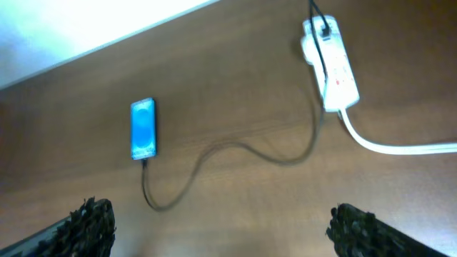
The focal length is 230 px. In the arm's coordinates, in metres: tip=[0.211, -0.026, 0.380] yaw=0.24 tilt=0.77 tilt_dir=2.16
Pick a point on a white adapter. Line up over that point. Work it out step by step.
White adapter: pixel (341, 93)
Where the gripper would land: (290, 199)
Gap right in the image ≈ 0.112 m
Gap up in the image ≈ 0.197 m
Image right, in the arm's axes = (cos(yaw), sin(yaw)) = (cos(0.24), sin(0.24)) = (0.971, 0.238)
Image up, in the arm's axes = (-sin(yaw), cos(yaw)) = (-0.238, 0.971)
Move = gap right × image right + gap up × image up = 0.112 × (0.971, 0.238) + 0.197 × (-0.238, 0.971) = (0.062, 0.218) m
Target = tip + move = (0.211, -0.026) + (0.062, 0.218) = (0.273, 0.192) m
Distance to move = √(0.062² + 0.218²) = 0.227 m
Lined up to begin with (within 0.02 m)? 0.227 ≥ 0.02, so no
